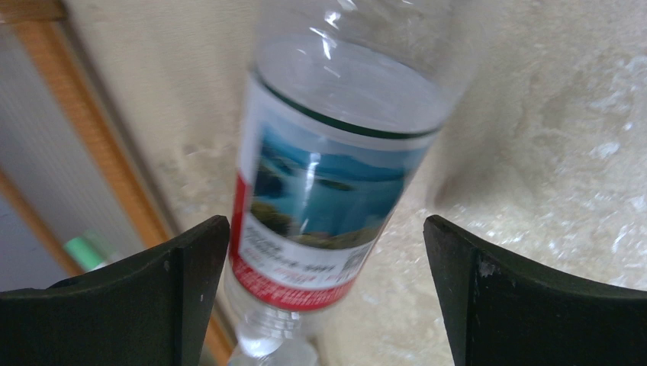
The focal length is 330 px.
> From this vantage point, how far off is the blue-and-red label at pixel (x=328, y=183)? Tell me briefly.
109 mm from the camera.
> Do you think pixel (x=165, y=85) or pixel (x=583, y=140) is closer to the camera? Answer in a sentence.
Pixel (x=583, y=140) is nearer.
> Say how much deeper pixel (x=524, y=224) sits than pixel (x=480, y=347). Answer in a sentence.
Pixel (x=524, y=224) is farther by 46 mm.
